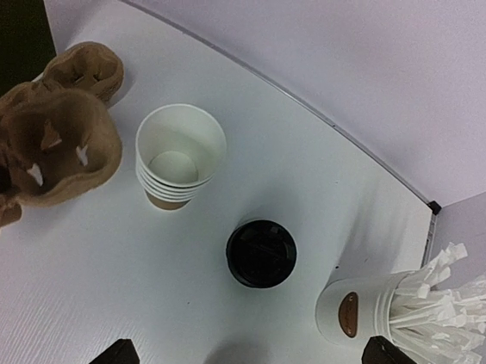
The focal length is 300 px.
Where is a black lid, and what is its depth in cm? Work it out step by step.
Pixel: (261, 249)
Opposite edges: (227, 254), (295, 254)
Apparent size = 295 - 227 = 68 px
Physical size ≈ 8.9 cm
Distance = focal length · physical size / apparent size = 300 · 8.9 / 68 = 39.3 cm
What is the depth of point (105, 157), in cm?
21.2
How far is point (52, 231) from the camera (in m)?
0.328
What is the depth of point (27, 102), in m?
0.192
